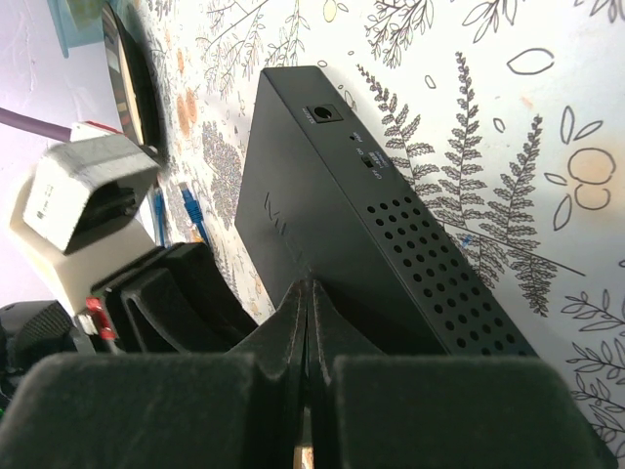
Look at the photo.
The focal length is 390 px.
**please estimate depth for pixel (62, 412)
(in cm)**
3.1 centimeters

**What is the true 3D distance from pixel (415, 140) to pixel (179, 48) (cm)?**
28.1 centimeters

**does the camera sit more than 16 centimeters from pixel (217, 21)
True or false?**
true

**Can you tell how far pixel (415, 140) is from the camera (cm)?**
12.0 centimeters

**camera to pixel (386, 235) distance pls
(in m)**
0.112 meters

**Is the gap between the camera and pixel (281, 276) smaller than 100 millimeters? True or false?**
false

